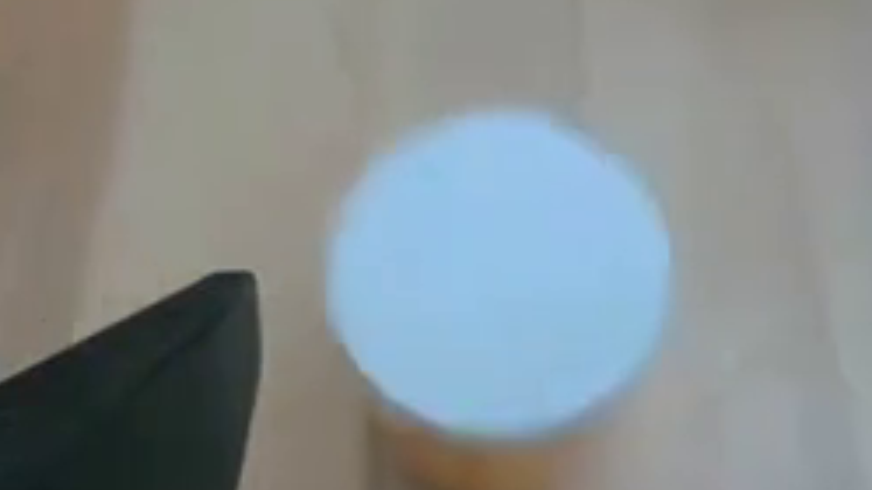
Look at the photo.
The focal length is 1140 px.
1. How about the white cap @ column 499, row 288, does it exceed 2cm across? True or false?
True
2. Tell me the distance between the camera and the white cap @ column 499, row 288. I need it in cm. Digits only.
15.7
